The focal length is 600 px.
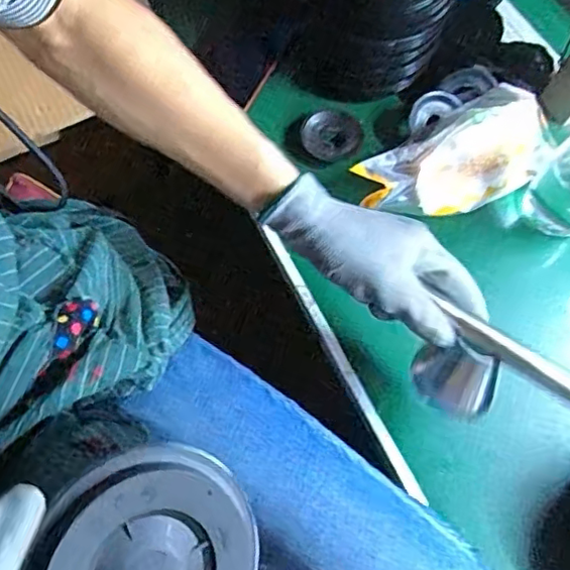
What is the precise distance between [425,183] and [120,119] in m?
0.282

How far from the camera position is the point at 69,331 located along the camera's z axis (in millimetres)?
411

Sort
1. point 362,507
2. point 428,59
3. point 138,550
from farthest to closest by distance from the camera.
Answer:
point 428,59 > point 362,507 > point 138,550

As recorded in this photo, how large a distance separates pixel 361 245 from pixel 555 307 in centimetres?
31.2

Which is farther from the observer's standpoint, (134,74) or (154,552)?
(134,74)

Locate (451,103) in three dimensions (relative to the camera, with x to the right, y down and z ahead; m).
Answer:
(0.169, -0.186, 0.617)

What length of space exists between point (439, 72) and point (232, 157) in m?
0.319

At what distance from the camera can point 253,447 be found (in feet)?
1.403

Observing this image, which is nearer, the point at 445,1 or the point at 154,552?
the point at 154,552

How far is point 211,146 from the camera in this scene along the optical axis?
0.401 m

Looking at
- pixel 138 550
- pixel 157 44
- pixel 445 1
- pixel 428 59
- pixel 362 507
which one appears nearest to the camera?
pixel 138 550

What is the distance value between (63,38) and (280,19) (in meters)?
0.350

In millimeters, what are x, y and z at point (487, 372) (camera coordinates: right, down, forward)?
(138, 58, 443)

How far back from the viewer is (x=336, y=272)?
0.425m

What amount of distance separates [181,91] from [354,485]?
0.286m

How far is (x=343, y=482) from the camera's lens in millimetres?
423

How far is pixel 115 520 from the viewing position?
12.03 inches

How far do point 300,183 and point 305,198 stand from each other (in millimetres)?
11

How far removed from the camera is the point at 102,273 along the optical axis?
46.8 cm

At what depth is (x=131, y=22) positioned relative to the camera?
36.5 cm

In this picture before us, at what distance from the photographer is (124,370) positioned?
42.3 cm

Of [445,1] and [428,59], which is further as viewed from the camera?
[428,59]

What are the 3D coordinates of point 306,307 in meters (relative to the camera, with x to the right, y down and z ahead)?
(0.018, 0.018, 0.557)
